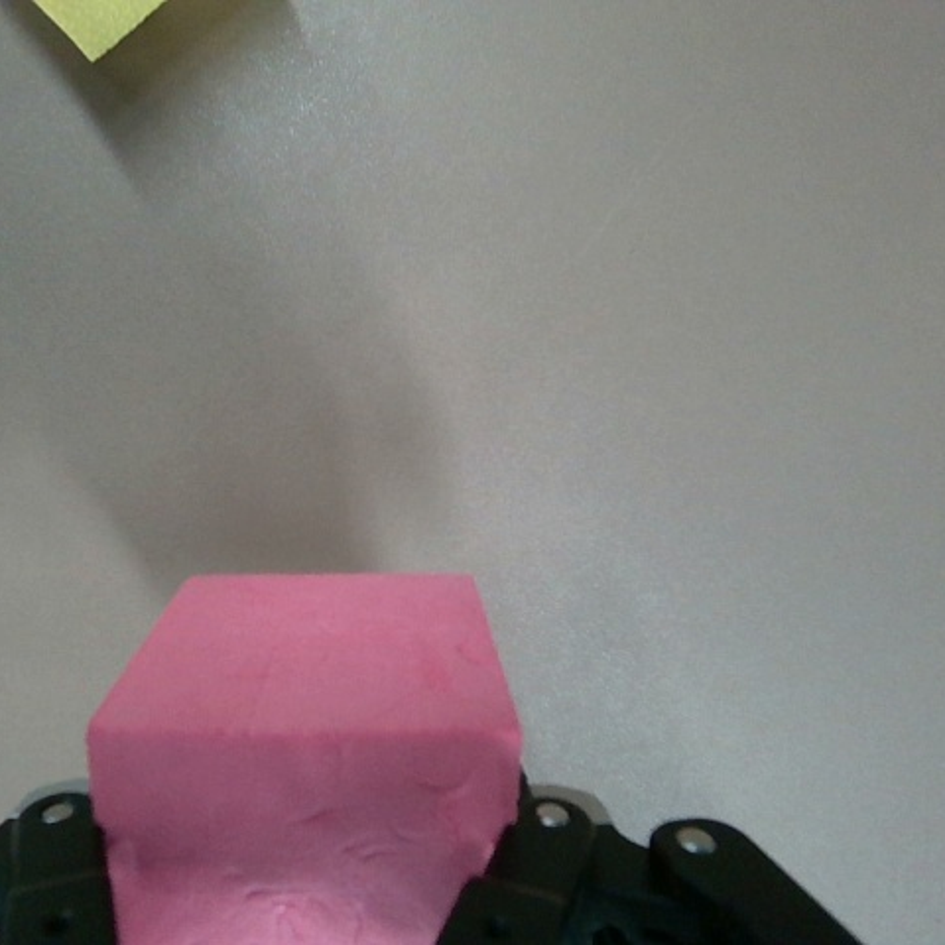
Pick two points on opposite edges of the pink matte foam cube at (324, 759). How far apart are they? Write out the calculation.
Real size ≈ 6.0 cm
Endpoints: (91, 759), (518, 759)
Apparent size = 518 − 91 = 427 px
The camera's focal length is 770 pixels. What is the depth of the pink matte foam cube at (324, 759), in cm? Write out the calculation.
Distance = focal length × real size ÷ apparent size = 770 × 6.0 ÷ 427 = 10.8 cm
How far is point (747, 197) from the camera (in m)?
0.212
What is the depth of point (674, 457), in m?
0.223
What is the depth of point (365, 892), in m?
0.112
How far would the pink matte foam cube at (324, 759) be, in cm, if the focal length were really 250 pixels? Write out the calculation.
Distance = focal length × real size ÷ apparent size = 250 × 6.0 ÷ 427 = 3.5 cm
